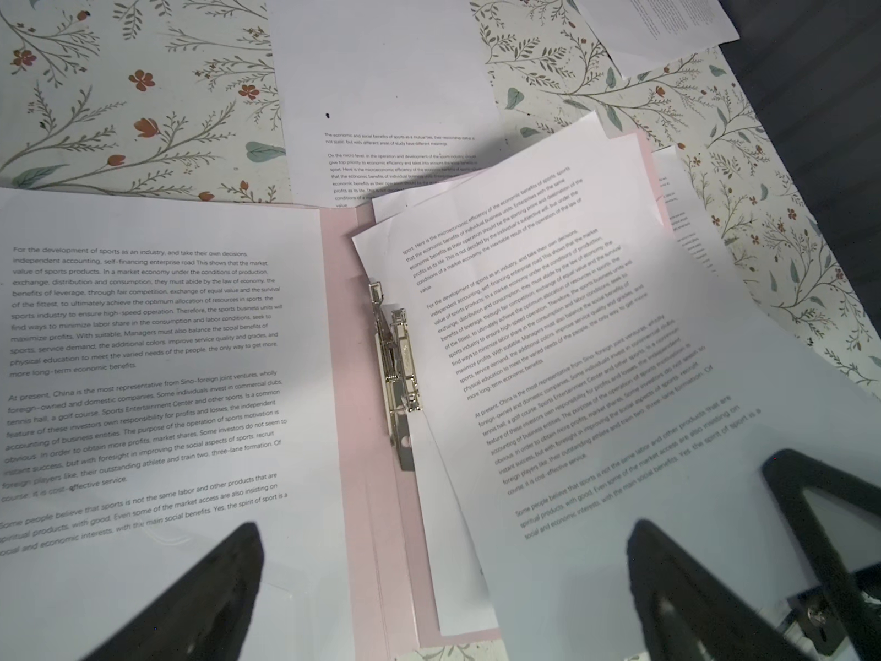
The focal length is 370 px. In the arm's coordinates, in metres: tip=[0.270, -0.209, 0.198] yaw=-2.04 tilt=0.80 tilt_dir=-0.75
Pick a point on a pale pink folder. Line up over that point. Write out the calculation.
Pale pink folder: at (394, 607)
Where the gripper would land: (370, 488)
Error right in the picture ≈ 0.020 m
Error up in the picture ≈ -0.071 m
Picture right, in the arm's axes = (cos(yaw), sin(yaw)) = (cos(-2.04), sin(-2.04)) = (-0.452, -0.892)
Picture up, in the arm's axes = (-sin(yaw), cos(yaw)) = (0.892, -0.452)
Move = error right · picture right + error up · picture up = 0.020 · (-0.452, -0.892) + (-0.071) · (0.892, -0.452) = (-0.072, 0.014) m
New position = tip + move = (0.270, -0.209) + (-0.072, 0.014) = (0.198, -0.195) m
Length of the move = √((-0.072)² + 0.014²) = 0.073 m
Lined up before the move (within 0.02 m)? 0.073 ≥ 0.02, so no
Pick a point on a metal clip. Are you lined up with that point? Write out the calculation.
Metal clip: at (390, 338)
Where the gripper would land: (370, 488)
Error right in the picture ≈ 0.010 m
Error up in the picture ≈ 0.100 m
Picture right, in the arm's axes = (cos(yaw), sin(yaw)) = (cos(-2.04), sin(-2.04)) = (-0.452, -0.892)
Picture up, in the arm's axes = (-sin(yaw), cos(yaw)) = (0.892, -0.452)
Move = error right · picture right + error up · picture up = 0.010 · (-0.452, -0.892) + 0.100 · (0.892, -0.452) = (0.085, -0.054) m
New position = tip + move = (0.270, -0.209) + (0.085, -0.054) = (0.355, -0.263) m
Length of the move = √(0.085² + (-0.054)²) = 0.101 m
Lined up (within 0.02 m)? 0.101 ≥ 0.02, so no
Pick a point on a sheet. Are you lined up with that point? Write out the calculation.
Sheet: at (397, 125)
Where the gripper would land: (370, 488)
Error right in the picture ≈ 0.010 m
Error up in the picture ≈ 0.293 m
Picture right, in the arm's axes = (cos(yaw), sin(yaw)) = (cos(-2.04), sin(-2.04)) = (-0.452, -0.892)
Picture up, in the arm's axes = (-sin(yaw), cos(yaw)) = (0.892, -0.452)
Move = error right · picture right + error up · picture up = 0.010 · (-0.452, -0.892) + 0.293 · (0.892, -0.452) = (0.257, -0.141) m
New position = tip + move = (0.270, -0.209) + (0.257, -0.141) = (0.527, -0.350) m
Length of the move = √(0.257² + (-0.141)²) = 0.293 m
Lined up (within 0.02 m)? 0.293 ≥ 0.02, so no
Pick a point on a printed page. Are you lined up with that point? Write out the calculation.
Printed page: at (130, 391)
Where the gripper would land: (370, 488)
Error right in the picture ≈ -0.154 m
Error up in the picture ≈ 0.059 m
Picture right, in the arm's axes = (cos(yaw), sin(yaw)) = (cos(-2.04), sin(-2.04)) = (-0.452, -0.892)
Picture up, in the arm's axes = (-sin(yaw), cos(yaw)) = (0.892, -0.452)
Move = error right · picture right + error up · picture up = -0.154 · (-0.452, -0.892) + 0.059 · (0.892, -0.452) = (0.122, 0.111) m
New position = tip + move = (0.270, -0.209) + (0.122, 0.111) = (0.392, -0.098) m
Length of the move = √(0.122² + 0.111²) = 0.165 m
Lined up (within 0.02 m)? 0.165 ≥ 0.02, so no
